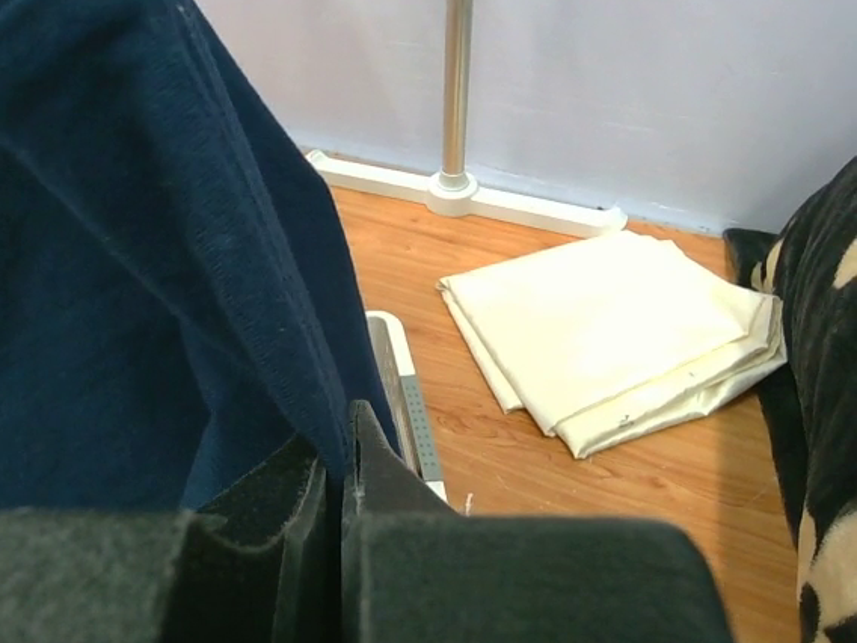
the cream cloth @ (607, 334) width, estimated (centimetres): 23.6
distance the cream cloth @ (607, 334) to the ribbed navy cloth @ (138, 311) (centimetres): 40.8
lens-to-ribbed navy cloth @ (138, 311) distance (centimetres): 19.1
